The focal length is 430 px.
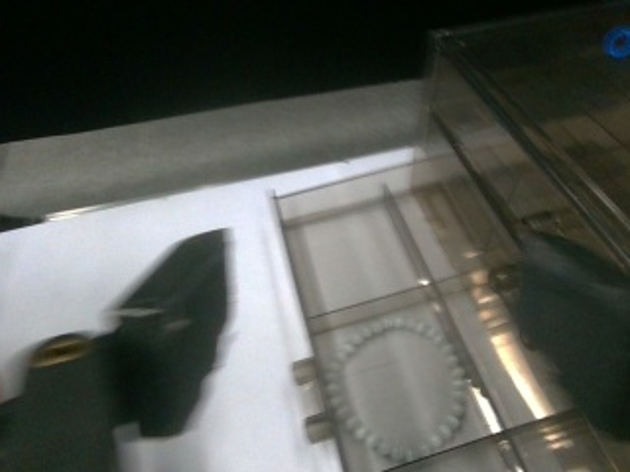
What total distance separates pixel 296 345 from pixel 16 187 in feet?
4.231

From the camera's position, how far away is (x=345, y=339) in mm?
214

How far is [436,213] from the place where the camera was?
25.3 cm

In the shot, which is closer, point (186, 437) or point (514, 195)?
point (514, 195)

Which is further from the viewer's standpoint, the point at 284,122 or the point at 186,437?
the point at 284,122

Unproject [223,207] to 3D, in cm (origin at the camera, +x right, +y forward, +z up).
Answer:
(-5.8, 27.4, 1.8)

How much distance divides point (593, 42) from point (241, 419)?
249mm

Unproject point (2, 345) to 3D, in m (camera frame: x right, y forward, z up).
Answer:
(-0.167, 0.232, -0.059)

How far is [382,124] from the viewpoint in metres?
1.189

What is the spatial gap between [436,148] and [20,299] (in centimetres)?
24.6

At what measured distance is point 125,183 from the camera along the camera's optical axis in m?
1.164

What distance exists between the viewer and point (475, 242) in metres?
0.199

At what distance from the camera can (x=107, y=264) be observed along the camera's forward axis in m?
0.257

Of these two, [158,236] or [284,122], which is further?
[284,122]

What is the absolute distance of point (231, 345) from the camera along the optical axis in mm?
218

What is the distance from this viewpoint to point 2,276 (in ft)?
0.852

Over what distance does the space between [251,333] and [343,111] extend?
1.104m

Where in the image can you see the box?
[603,148]
